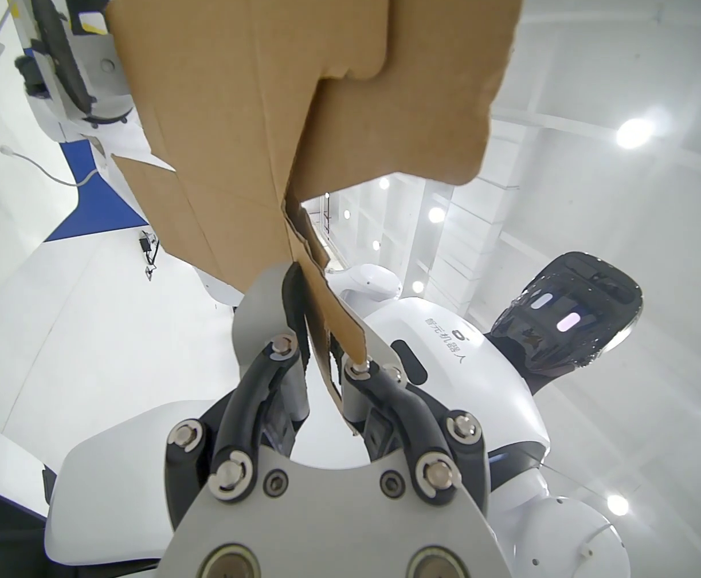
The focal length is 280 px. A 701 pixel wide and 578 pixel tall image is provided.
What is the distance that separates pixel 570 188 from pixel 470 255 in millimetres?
1769

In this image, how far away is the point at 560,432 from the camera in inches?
150.62

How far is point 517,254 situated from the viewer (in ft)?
15.25

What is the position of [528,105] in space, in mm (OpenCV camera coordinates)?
(2586, -2669, 3968)

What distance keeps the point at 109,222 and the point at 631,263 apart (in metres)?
4.95

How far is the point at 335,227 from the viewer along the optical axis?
8.02 meters

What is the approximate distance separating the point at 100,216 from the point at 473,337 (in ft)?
4.22

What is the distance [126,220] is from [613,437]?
5.19m

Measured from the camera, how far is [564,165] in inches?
149.87

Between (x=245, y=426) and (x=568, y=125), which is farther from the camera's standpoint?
(x=568, y=125)

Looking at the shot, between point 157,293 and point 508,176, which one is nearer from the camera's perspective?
point 157,293

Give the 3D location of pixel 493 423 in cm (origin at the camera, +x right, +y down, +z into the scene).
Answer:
(16.0, 15.0, 30.6)

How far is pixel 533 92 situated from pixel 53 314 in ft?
18.68

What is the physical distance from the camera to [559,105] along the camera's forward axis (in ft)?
11.96

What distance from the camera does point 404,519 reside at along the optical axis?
0.05m

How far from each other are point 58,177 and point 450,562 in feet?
2.18

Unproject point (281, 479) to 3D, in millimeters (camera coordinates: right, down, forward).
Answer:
(-15, 43, 59)

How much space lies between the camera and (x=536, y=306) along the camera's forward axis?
480 millimetres

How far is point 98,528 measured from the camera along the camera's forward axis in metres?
0.24

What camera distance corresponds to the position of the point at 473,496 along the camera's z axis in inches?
2.43

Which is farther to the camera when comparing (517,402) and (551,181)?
(551,181)

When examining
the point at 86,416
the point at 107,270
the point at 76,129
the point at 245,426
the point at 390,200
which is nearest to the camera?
the point at 245,426

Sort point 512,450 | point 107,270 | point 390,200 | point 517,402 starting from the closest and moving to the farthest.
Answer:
point 512,450, point 517,402, point 107,270, point 390,200
